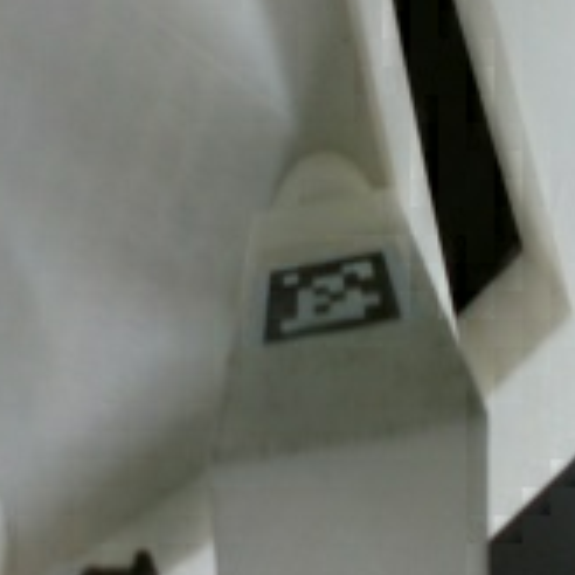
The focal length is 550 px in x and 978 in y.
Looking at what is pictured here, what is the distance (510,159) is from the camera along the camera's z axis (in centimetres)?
11.7

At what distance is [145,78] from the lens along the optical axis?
0.136m

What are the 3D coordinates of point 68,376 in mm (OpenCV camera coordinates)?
(-57, 13, 149)

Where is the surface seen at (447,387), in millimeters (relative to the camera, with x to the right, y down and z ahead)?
(17, 6, 59)

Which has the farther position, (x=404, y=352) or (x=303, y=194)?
(x=303, y=194)

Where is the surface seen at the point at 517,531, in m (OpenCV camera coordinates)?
(0.070, 0.042, 0.163)

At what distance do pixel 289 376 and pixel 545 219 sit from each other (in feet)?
0.248

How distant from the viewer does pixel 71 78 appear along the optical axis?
136 mm

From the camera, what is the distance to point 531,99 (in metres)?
0.111

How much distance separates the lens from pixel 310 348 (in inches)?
2.80

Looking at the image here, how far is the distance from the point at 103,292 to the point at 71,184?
0.017 meters

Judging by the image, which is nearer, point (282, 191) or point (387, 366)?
point (387, 366)

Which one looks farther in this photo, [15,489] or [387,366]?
[15,489]

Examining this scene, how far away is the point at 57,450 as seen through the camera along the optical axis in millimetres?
152

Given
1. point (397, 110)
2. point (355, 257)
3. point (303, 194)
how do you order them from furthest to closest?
1. point (303, 194)
2. point (397, 110)
3. point (355, 257)

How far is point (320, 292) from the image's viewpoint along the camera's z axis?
0.084 m

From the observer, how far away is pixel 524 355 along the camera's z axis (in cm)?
12.1

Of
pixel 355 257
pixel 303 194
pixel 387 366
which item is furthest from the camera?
pixel 303 194

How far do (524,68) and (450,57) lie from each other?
29 millimetres

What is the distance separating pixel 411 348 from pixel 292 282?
2.7cm

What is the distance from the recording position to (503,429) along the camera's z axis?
0.124 meters

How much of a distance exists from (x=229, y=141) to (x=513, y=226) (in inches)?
2.97

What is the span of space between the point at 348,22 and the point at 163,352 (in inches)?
2.64
